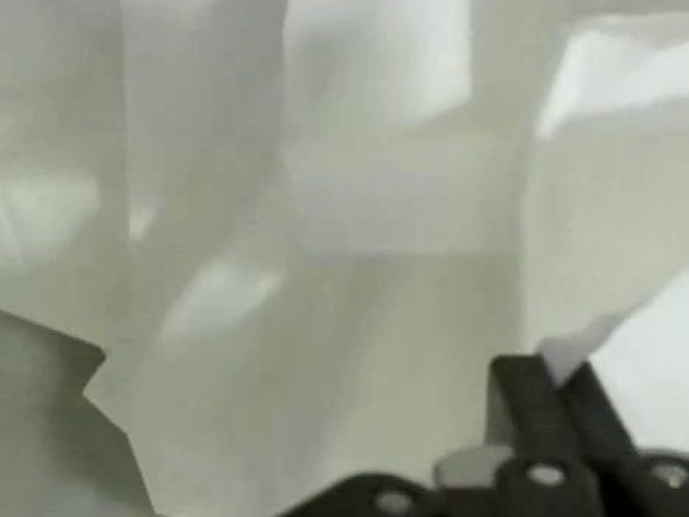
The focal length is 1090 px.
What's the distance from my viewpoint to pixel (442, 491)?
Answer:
12.6cm.
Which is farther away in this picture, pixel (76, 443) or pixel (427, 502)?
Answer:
Pixel (76, 443).
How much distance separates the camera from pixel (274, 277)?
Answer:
23.1cm.
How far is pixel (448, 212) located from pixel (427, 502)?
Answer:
9.5cm.
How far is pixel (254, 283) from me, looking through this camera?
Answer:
23.4cm.
